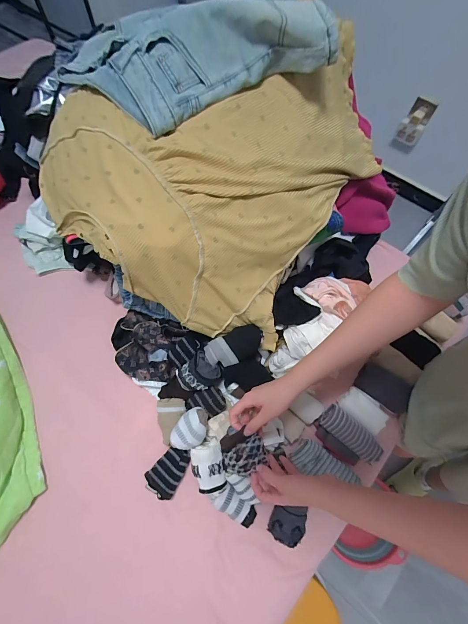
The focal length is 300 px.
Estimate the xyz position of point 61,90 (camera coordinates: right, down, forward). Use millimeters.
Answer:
(-333, -419, 594)

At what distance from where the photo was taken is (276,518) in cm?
52.7

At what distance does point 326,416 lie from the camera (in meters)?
0.61

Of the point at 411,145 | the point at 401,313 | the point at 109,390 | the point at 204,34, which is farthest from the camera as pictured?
the point at 411,145

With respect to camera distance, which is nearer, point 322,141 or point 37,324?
point 322,141

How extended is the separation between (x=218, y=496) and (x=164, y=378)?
0.25 metres

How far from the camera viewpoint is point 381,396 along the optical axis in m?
0.64

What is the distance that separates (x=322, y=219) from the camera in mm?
583

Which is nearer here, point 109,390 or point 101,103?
point 101,103

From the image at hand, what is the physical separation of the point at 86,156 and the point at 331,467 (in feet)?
2.31

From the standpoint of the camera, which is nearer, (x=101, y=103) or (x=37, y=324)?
(x=101, y=103)

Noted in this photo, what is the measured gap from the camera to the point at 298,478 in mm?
401

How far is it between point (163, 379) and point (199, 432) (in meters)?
0.17

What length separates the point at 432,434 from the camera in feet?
1.87

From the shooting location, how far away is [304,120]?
1.837 ft

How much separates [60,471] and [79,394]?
0.17 meters

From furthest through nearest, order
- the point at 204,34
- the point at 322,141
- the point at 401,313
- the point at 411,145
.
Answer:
the point at 411,145 → the point at 322,141 → the point at 204,34 → the point at 401,313

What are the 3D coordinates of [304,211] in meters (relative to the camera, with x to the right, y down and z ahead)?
(0.121, -0.174, 0.566)

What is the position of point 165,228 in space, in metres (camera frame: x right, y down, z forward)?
(-0.112, -0.128, 0.487)

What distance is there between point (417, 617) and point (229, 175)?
5.171 feet

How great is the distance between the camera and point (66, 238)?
0.58 metres

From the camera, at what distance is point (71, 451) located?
0.65 m

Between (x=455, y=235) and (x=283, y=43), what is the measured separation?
415mm
